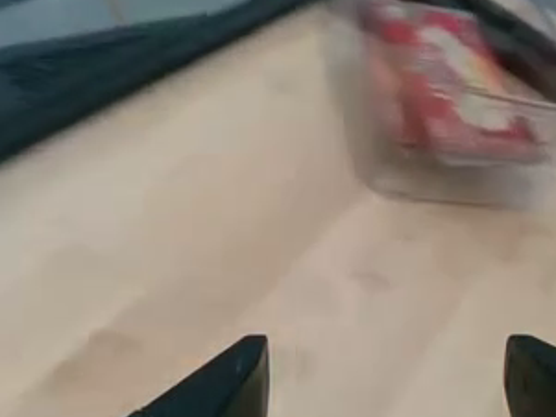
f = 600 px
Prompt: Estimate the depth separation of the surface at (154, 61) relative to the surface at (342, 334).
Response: 8.9 cm.

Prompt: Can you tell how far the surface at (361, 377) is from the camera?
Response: 31.6 cm.

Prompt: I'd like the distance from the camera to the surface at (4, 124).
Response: 34.9 cm.

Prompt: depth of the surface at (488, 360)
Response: 34.2 cm.

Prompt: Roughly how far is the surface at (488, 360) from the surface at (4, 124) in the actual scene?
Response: 30.8 cm.

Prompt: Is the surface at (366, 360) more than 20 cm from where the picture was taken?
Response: Yes.

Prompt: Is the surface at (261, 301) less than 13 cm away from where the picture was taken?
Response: No.

